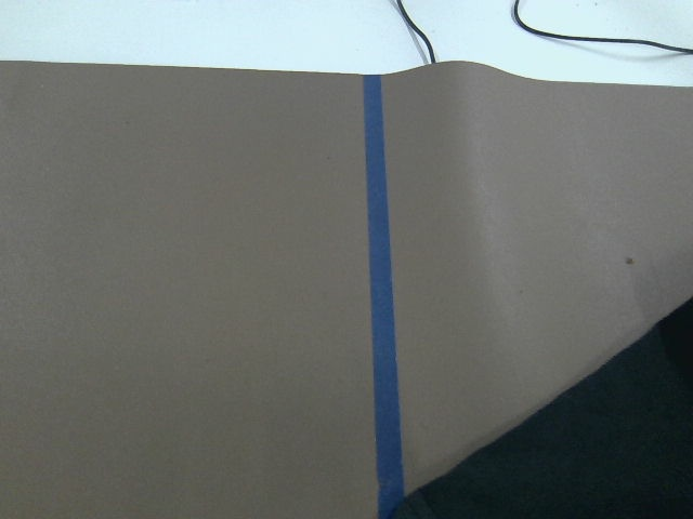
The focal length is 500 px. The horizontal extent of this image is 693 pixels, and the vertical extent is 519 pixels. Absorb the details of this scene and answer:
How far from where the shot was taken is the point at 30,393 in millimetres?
202

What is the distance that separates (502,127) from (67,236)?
0.228 metres

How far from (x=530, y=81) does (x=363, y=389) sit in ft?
0.669

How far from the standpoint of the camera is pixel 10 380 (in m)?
0.204

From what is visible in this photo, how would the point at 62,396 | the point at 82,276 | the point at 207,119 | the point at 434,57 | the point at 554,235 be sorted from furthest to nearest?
1. the point at 434,57
2. the point at 207,119
3. the point at 554,235
4. the point at 82,276
5. the point at 62,396

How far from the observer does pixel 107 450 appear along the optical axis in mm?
194

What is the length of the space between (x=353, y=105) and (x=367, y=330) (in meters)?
0.129

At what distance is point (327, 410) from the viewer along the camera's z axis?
0.670ft

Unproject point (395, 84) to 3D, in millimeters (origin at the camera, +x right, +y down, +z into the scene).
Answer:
(28, -101, 285)

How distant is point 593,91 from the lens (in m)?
0.292

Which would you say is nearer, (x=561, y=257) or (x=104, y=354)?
(x=104, y=354)

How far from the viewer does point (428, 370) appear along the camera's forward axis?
0.701 feet

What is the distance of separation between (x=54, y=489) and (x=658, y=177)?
31.3cm

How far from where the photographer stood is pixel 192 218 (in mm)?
241

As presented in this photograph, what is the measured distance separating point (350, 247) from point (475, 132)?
0.325ft

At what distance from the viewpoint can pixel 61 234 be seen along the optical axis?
23.4cm

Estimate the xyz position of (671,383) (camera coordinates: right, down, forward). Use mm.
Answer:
(139, 52, 215)

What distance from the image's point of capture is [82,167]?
251 millimetres

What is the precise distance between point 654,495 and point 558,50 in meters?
0.398

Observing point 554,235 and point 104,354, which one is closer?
point 104,354

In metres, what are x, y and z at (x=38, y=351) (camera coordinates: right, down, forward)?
(-0.129, 0.037, 0.210)

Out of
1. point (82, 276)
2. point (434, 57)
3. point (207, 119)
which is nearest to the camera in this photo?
point (82, 276)

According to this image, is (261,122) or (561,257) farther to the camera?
(261,122)
